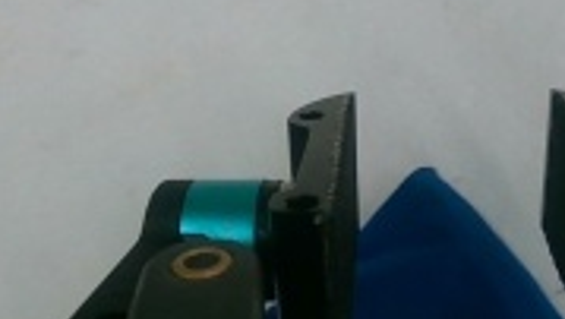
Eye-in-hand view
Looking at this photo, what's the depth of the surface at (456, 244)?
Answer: 122 mm
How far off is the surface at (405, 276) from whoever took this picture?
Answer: 122 mm
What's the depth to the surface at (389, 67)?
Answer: 143 mm
